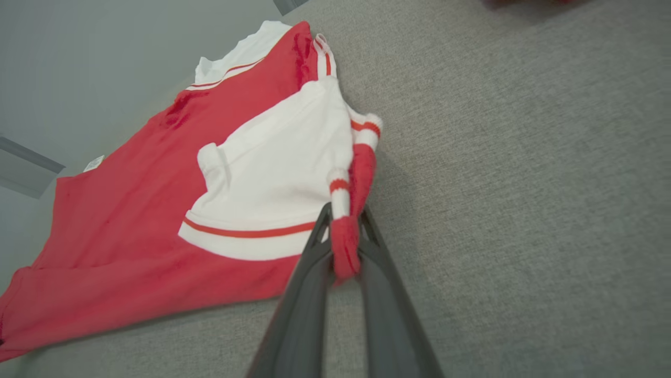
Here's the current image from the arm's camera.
State how much farther from the camera the spot at pixel [369, 42] is than the spot at pixel [242, 265]. (in cm) Number only.
6.3

which is deeper the spot at pixel [166, 74] or the spot at pixel [576, 335]
spot at pixel [166, 74]

Tell me how far into the scene the spot at pixel [227, 42] sits, measured from the camera. (in cm) Number only.
63.7

I need to know which of the spot at pixel [203, 30] and the spot at pixel [407, 234] is farther from the camera.
spot at pixel [203, 30]

